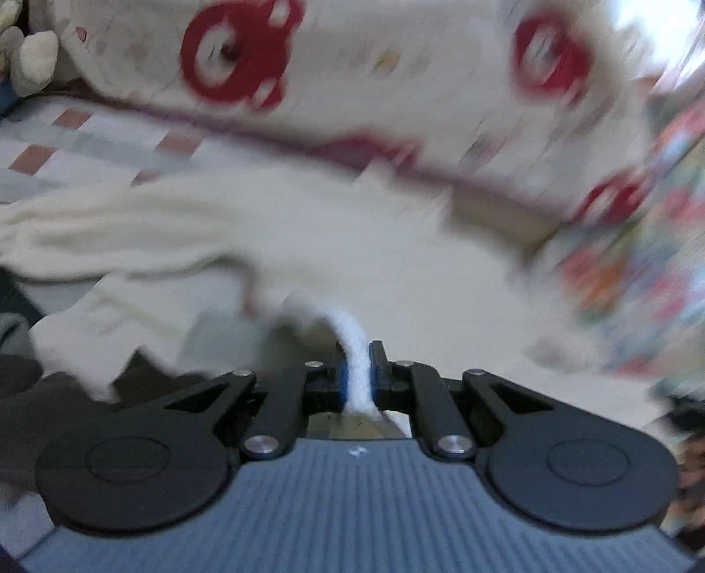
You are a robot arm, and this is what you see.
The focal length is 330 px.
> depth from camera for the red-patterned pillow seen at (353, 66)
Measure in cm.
49.6
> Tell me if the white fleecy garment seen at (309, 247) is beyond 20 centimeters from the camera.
yes
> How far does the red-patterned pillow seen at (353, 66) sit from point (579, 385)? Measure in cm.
82.5
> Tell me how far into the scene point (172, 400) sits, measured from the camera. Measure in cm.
7.4
